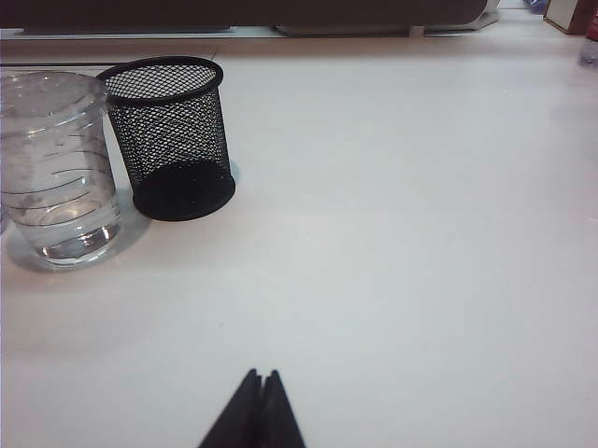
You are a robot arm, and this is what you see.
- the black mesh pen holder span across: 73 millimeters
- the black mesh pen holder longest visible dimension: 123 millimeters
